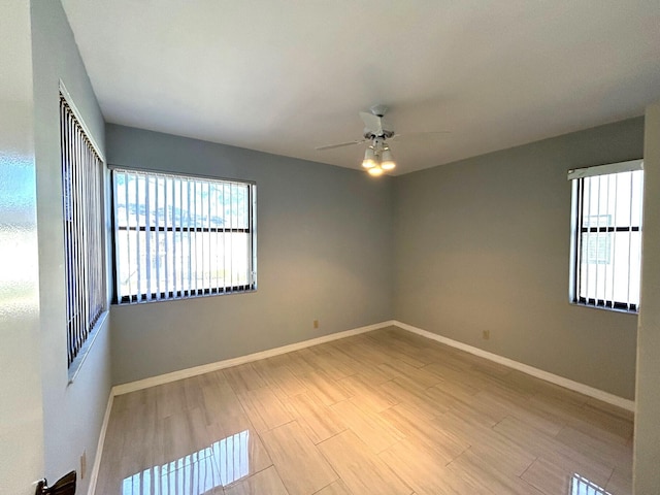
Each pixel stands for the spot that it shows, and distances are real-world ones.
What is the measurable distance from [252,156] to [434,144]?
222cm

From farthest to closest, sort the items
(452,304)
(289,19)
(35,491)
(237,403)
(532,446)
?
(452,304)
(237,403)
(532,446)
(289,19)
(35,491)

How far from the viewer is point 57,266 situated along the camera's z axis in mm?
1237

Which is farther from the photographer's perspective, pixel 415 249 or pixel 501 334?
pixel 415 249

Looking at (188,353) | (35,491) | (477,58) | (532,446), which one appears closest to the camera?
(35,491)

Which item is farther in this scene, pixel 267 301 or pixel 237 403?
pixel 267 301

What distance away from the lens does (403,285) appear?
15.3ft

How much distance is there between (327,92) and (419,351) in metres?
3.35

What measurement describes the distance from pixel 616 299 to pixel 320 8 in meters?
3.52

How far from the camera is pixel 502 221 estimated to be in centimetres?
339

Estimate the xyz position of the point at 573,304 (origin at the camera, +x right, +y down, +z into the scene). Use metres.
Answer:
(2.55, 0.60, 2.84)

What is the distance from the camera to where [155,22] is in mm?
1427

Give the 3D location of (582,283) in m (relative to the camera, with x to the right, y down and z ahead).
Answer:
(2.64, 0.37, 2.84)

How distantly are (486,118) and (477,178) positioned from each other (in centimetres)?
127

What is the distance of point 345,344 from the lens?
13.1ft

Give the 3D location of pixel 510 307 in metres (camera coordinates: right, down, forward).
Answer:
(2.21, 0.74, 3.33)

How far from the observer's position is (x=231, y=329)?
3309mm

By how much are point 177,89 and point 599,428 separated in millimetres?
4313

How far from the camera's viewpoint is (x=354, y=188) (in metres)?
4.36

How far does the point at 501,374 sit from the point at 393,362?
1211 millimetres

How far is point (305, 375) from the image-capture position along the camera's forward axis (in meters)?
3.10

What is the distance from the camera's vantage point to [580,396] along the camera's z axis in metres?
2.71

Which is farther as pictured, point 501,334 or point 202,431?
point 501,334
